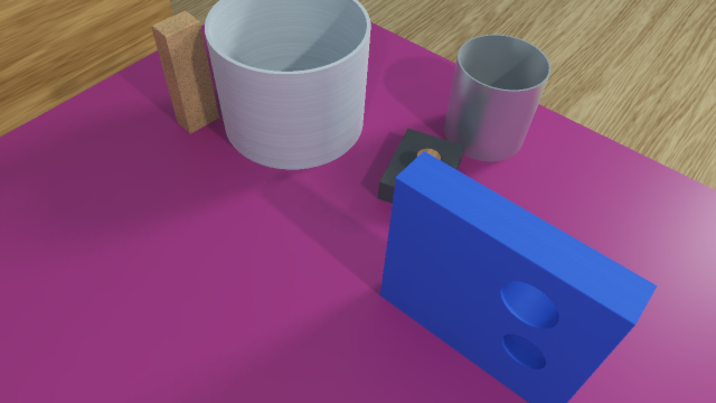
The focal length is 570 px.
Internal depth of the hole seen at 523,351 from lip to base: 1 cm
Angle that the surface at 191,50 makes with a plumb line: 0 deg
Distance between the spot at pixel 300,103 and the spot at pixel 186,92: 13 cm
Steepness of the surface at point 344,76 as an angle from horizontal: 89 deg
